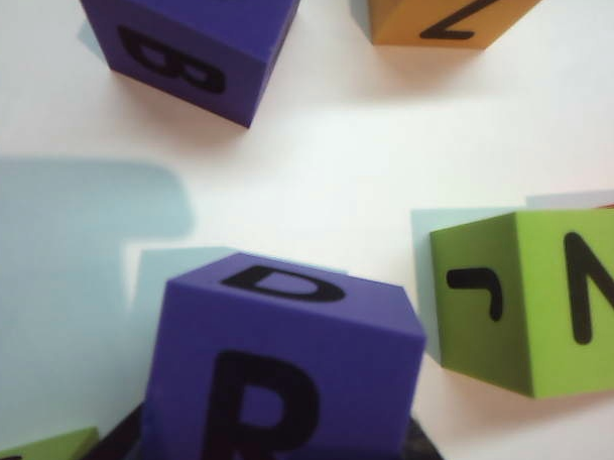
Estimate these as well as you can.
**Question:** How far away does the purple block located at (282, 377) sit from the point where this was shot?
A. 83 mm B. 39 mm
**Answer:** A

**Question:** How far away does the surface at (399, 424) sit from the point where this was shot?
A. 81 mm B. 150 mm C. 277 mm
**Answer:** A

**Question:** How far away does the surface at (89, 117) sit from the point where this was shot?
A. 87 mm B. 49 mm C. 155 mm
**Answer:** C

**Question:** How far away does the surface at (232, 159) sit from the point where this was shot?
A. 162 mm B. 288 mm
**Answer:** A

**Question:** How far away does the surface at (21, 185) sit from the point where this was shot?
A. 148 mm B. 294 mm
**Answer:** A

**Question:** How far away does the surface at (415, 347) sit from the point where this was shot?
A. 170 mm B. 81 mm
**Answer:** B

